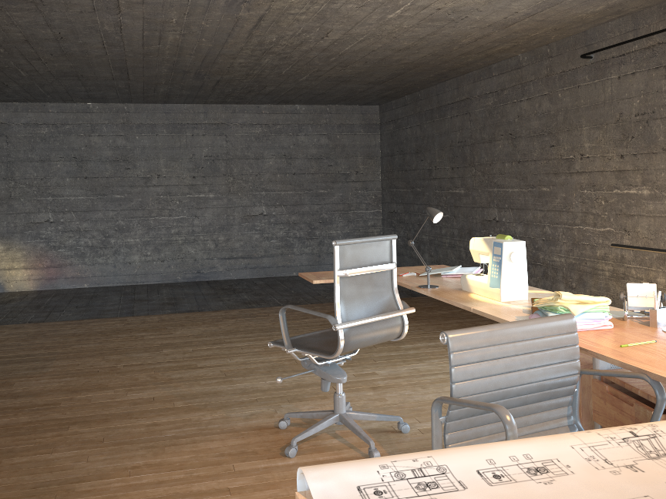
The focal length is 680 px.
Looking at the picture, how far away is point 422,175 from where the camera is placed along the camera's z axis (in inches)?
357

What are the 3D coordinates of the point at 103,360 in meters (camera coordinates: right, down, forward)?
(-1.71, 0.82, 5.16)

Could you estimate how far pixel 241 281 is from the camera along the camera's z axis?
989 centimetres

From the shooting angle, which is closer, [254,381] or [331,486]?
[331,486]

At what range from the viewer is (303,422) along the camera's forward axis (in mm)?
3759

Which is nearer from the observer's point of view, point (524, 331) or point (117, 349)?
point (524, 331)

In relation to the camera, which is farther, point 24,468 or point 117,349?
point 117,349

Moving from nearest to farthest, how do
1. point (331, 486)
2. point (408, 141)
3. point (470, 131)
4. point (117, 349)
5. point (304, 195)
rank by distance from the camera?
point (331, 486)
point (117, 349)
point (470, 131)
point (408, 141)
point (304, 195)

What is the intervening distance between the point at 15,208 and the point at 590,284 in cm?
742

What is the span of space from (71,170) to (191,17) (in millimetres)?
5356

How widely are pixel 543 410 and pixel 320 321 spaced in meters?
4.44

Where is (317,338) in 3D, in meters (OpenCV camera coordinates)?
(-0.08, 0.46, 3.58)

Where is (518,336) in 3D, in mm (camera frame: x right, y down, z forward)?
(530, 245, 1994)

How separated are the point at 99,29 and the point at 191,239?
5.11 meters

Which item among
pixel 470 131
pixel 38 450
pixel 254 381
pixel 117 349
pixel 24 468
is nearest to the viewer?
pixel 24 468

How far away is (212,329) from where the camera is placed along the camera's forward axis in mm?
6214

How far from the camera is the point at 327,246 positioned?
10500 millimetres

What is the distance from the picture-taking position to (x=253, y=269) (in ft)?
33.5

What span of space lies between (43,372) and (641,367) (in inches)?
163

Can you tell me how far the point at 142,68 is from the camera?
6.81m

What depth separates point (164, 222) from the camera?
9812 mm

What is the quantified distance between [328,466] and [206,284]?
28.1ft

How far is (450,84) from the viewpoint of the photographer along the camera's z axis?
317 inches
